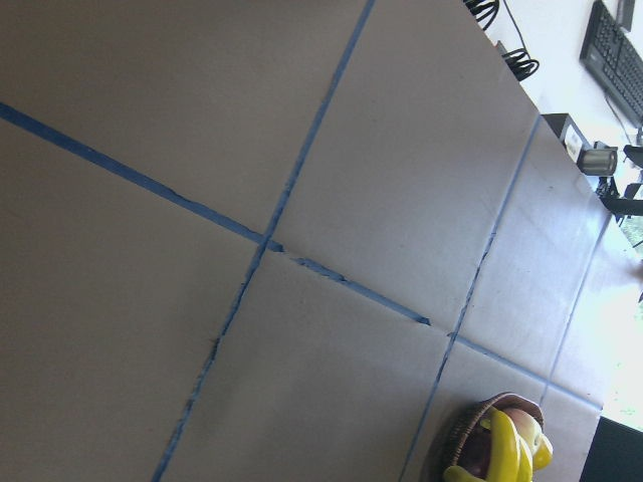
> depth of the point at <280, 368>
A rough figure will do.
52 cm from the camera.
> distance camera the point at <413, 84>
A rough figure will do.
It's 58 cm away.
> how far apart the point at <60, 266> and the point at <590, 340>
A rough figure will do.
It comes to 113 cm.
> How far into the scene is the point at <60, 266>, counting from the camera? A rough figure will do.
Approximately 36 cm.
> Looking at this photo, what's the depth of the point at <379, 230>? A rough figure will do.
Roughly 58 cm from the viewpoint.
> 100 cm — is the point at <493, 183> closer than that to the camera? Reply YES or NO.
YES.
